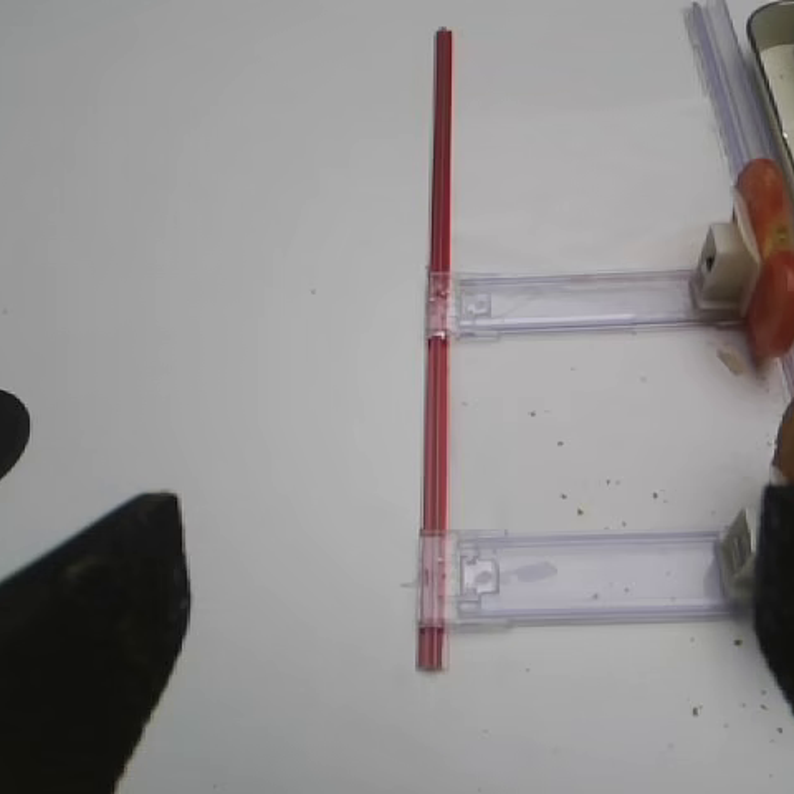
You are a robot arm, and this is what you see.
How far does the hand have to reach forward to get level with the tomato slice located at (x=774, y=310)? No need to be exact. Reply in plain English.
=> The axial distance from the jaws to the tomato slice located at (x=774, y=310) is 224 mm.
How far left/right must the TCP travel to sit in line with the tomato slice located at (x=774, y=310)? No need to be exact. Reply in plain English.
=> To line the gripper up with the tomato slice located at (x=774, y=310), it needs to move 132 mm right.
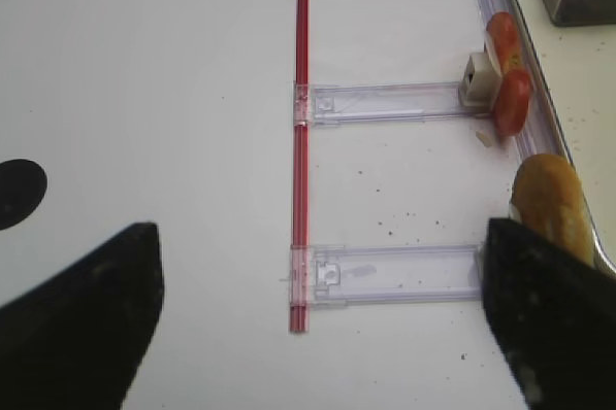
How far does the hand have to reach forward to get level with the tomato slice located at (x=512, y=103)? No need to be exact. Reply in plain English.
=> The axial distance from the jaws to the tomato slice located at (x=512, y=103) is 223 mm.
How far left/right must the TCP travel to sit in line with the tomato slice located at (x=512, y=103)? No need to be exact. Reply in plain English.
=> To line the gripper up with the tomato slice located at (x=512, y=103), it needs to move 131 mm right.
